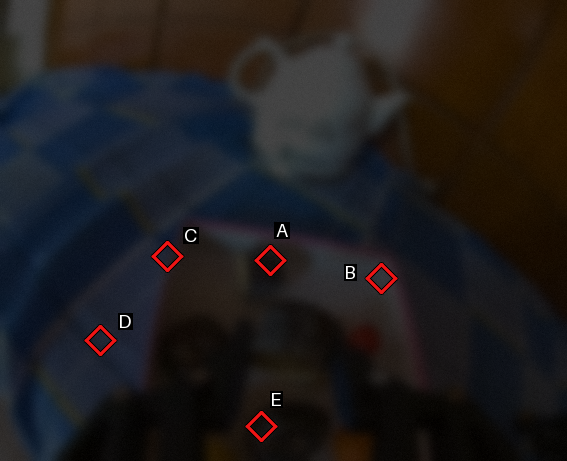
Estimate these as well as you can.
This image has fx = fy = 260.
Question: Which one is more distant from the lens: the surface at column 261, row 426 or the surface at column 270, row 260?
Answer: The surface at column 270, row 260.

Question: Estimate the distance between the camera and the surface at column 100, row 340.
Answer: About 0.136 m.

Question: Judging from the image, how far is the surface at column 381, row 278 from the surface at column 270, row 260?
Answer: About 0.116 m.

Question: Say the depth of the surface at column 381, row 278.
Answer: About 0.233 m.

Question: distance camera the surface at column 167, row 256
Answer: About 0.203 m.

